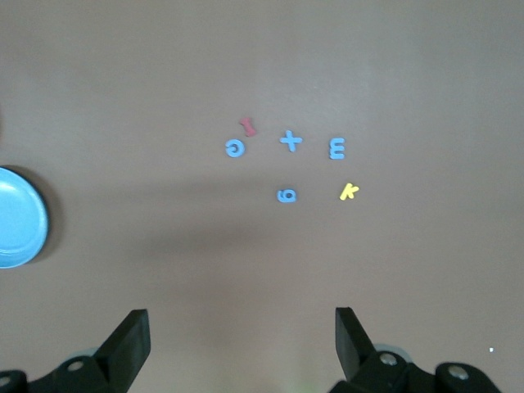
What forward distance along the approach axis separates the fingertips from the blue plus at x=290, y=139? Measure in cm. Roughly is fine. In the gripper's forward direction, the gap from the tips to the blue plus at x=290, y=139 measures 42 centimeters.
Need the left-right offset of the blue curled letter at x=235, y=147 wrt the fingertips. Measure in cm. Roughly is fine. The TCP must translate sideways to align with the blue curled letter at x=235, y=147, by 4 centimeters to the left.
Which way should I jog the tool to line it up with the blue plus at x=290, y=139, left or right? To grasp the blue plus at x=290, y=139, the jaws have to slide right.
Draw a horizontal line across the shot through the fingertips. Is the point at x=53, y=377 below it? Yes.
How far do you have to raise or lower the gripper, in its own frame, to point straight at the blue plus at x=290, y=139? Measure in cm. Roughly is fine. In the gripper's frame, the vertical correction needed to align with the blue plus at x=290, y=139 is 12 centimeters up.
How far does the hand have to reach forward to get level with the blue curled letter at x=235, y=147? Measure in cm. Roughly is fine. The approach-axis offset between the TCP and the blue curled letter at x=235, y=147 is 43 centimeters.
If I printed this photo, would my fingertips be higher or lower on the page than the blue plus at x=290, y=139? In the photo, the fingertips appear lower than the blue plus at x=290, y=139.
